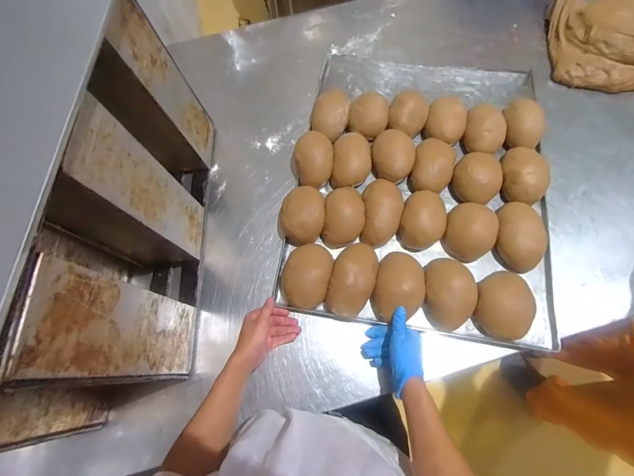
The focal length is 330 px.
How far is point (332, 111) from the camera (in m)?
0.776
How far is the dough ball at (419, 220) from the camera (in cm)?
71.4
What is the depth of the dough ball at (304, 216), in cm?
72.5
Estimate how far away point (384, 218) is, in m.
0.696
